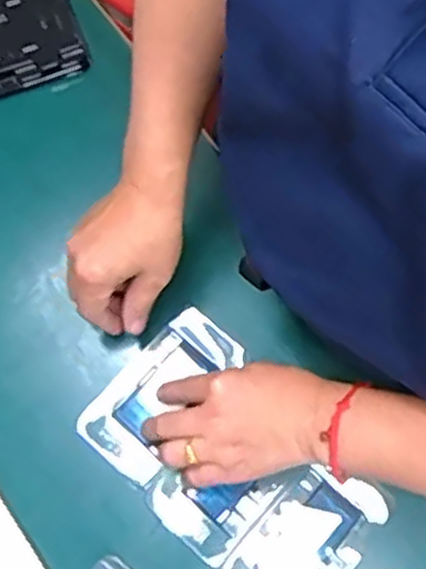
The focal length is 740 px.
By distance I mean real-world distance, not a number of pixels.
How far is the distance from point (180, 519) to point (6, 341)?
197 mm

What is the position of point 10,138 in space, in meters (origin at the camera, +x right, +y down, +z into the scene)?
(-0.179, -0.133, 0.682)

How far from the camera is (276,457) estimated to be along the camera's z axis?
0.50 metres

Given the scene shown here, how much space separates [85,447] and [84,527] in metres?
0.06

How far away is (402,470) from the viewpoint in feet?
1.47

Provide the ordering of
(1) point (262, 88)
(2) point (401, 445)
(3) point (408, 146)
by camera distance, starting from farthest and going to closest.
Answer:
(2) point (401, 445) → (1) point (262, 88) → (3) point (408, 146)

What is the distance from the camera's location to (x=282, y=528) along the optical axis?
1.799ft

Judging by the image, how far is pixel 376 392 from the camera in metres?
0.47

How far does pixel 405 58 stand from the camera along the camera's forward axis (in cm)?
23.1

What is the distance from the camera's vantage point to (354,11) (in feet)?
0.77

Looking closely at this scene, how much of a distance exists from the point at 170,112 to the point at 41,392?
0.25 m

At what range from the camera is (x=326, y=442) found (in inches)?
18.75

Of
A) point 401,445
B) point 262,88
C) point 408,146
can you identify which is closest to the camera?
point 408,146

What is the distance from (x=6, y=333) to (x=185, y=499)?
19.6 centimetres

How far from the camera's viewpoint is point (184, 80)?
0.48m

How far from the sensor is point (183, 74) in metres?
0.47

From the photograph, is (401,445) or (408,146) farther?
(401,445)

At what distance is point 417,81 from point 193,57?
0.855 ft

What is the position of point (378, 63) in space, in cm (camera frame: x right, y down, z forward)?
(5.6, -7.4, 23.9)

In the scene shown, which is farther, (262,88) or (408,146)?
(262,88)

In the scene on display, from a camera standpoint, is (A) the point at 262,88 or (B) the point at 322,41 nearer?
(B) the point at 322,41

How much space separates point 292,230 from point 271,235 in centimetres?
3.1

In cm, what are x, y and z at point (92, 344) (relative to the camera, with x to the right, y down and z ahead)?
(-9.3, 4.6, 60.6)
